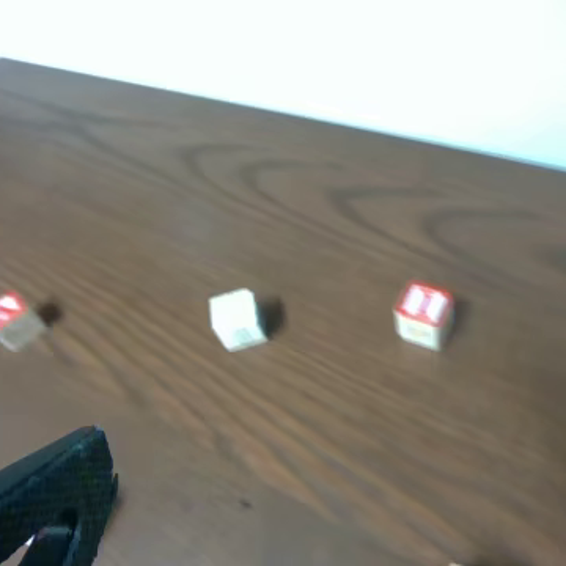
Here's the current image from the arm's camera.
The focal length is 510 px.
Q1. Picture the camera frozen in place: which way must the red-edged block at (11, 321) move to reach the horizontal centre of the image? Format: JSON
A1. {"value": "right"}

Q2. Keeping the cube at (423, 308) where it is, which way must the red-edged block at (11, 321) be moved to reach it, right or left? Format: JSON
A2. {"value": "right"}

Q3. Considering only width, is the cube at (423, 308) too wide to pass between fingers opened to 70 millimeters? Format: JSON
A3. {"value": false}

